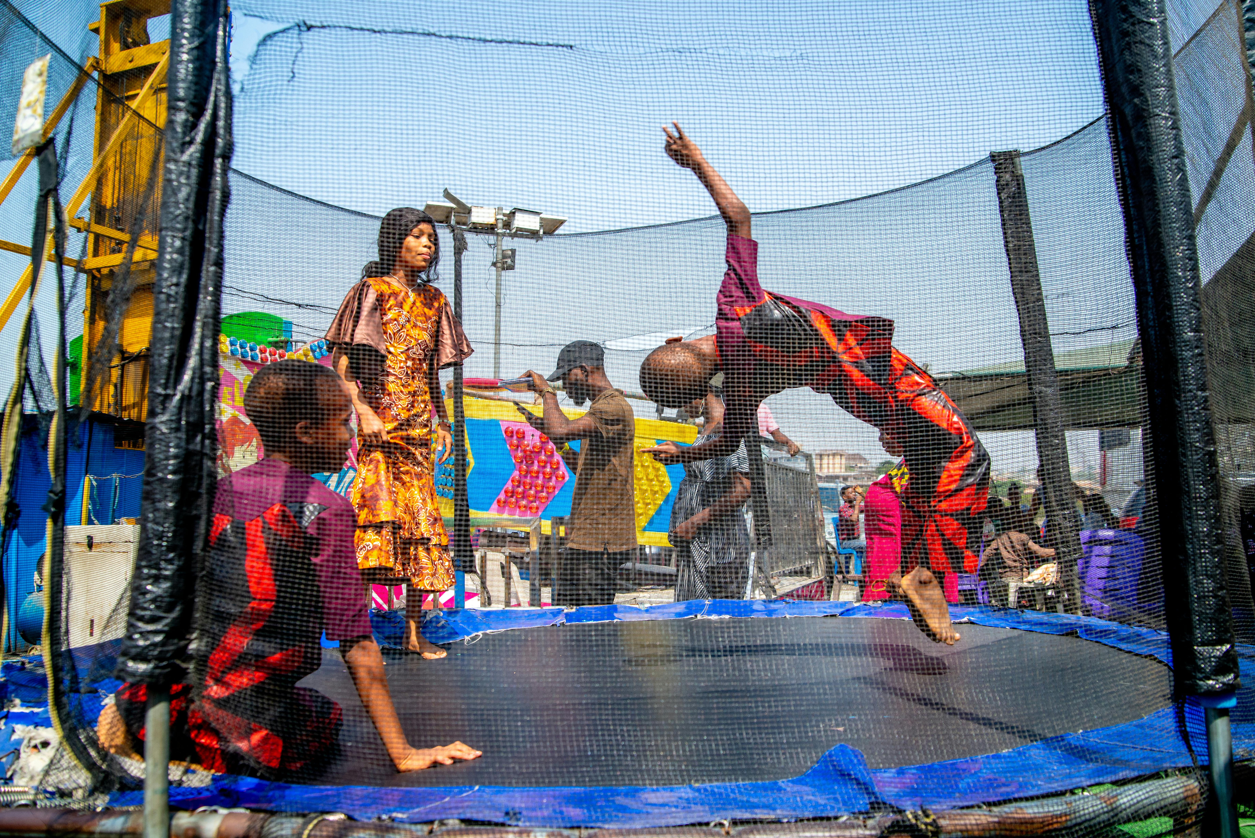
Taking depth into account, the black trampoline mat at x=734, y=699 and the man wearing black cap at x=594, y=474 are 1.62 metres apart.
Out of the man wearing black cap at x=594, y=474 and the black trampoline mat, closest to the camera is the black trampoline mat.
The real-world distance between the point at x=364, y=338 and the point at x=0, y=93 is approximately 1.19 metres.
In this photo, of the point at x=0, y=93 and the point at x=170, y=259, the one closer to the camera is the point at x=170, y=259.
